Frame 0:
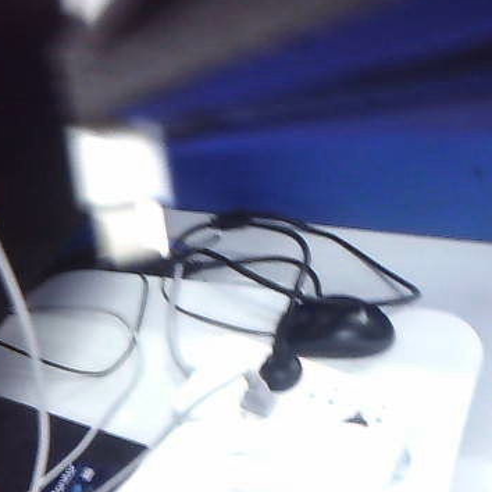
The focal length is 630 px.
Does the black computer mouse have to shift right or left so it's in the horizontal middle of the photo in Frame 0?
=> Left
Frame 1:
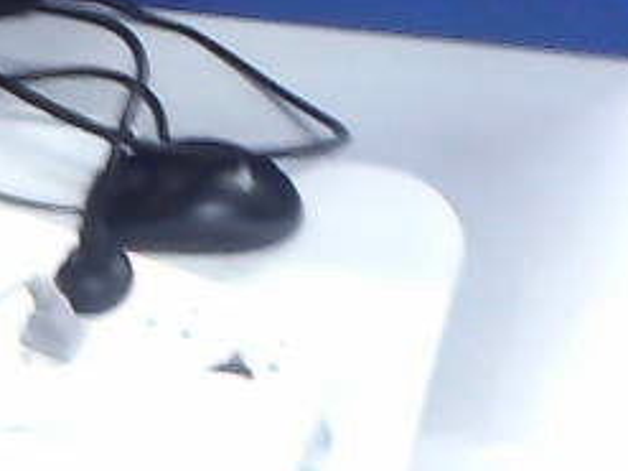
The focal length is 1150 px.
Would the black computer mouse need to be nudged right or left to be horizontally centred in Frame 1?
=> Right
